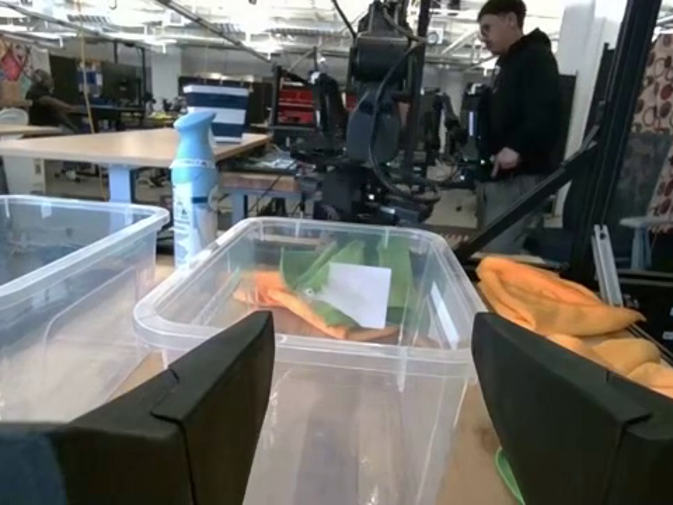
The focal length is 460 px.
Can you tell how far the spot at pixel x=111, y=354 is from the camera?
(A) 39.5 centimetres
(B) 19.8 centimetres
A
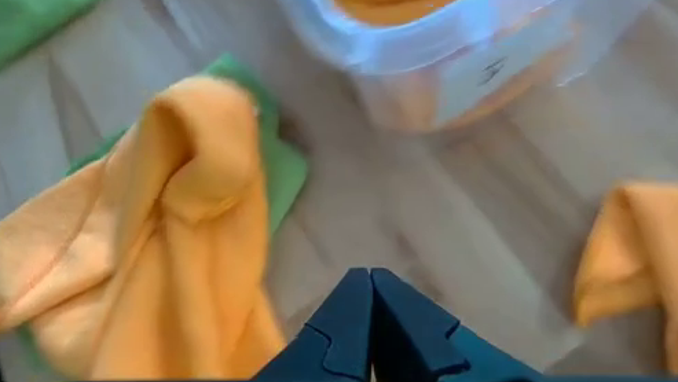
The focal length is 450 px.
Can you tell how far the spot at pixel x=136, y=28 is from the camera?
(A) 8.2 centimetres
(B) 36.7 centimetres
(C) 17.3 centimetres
B
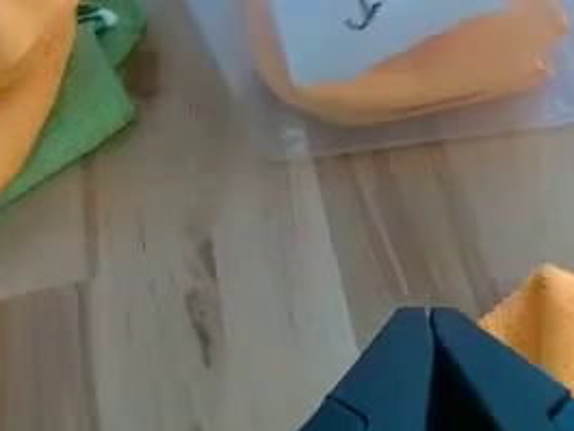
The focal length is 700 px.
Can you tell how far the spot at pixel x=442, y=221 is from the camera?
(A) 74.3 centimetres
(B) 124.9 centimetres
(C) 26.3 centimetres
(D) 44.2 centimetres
C
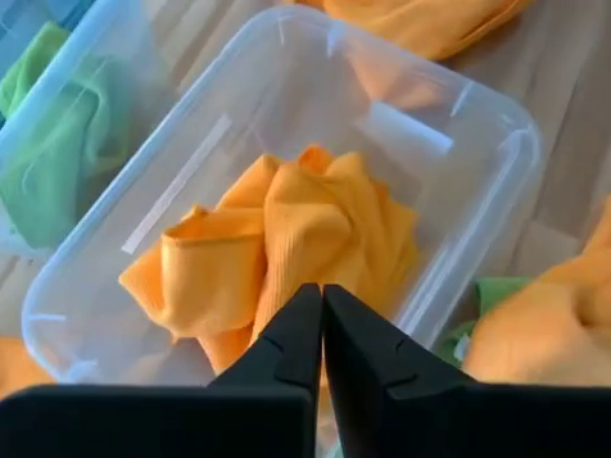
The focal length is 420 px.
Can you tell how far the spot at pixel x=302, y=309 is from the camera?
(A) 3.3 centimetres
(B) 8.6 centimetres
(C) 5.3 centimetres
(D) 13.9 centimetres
B
